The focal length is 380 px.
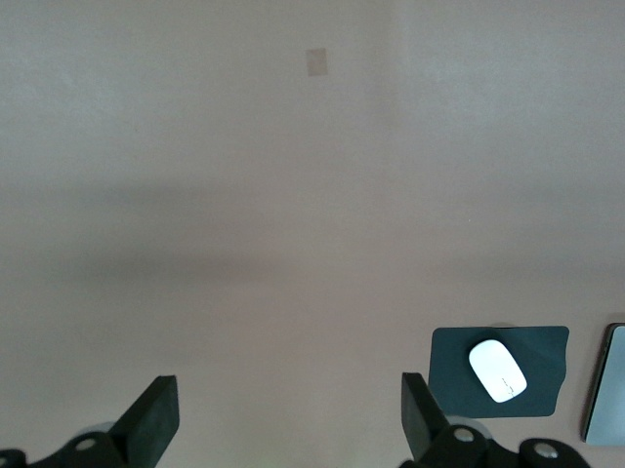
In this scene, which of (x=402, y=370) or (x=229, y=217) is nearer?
(x=229, y=217)

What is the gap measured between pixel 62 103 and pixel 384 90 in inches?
15.33

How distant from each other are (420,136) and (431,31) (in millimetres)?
119

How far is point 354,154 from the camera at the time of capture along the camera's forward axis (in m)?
0.479

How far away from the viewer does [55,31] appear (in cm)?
43.0

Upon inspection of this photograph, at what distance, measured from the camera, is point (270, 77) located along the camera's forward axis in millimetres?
450

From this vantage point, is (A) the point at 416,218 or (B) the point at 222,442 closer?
(A) the point at 416,218

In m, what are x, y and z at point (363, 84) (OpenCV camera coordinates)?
(0.058, -0.186, 0.455)

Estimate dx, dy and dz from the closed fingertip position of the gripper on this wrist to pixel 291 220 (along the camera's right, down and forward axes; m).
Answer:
(-0.021, -0.085, 0.335)

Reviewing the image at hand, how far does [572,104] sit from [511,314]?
29.1 centimetres

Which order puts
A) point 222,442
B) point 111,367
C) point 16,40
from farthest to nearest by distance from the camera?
1. point 222,442
2. point 111,367
3. point 16,40

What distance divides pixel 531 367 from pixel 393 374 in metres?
0.212

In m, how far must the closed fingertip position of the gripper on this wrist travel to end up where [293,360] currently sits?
0.412

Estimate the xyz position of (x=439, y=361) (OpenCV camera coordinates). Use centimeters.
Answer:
(18.6, 18.4, 56.4)

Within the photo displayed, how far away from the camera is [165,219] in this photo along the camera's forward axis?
0.494 m

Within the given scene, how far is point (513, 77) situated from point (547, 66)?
0.042 meters

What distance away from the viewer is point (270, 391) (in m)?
0.572

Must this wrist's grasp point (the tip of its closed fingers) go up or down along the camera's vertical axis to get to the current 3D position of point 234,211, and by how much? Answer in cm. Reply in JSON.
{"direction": "up", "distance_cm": 9.8}

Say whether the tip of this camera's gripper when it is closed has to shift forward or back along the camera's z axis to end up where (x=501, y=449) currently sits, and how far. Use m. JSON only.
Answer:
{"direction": "back", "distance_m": 0.058}

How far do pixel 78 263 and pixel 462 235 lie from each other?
521mm

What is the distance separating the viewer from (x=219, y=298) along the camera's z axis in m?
0.527

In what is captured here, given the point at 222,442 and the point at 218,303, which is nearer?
the point at 218,303

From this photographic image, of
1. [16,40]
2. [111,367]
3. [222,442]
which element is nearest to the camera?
[16,40]

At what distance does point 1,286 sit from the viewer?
20.19 inches

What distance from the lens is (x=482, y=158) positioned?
48.4 cm

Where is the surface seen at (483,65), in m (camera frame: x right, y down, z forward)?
(0.203, -0.209, 0.453)

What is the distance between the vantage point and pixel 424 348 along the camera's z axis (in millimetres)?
559
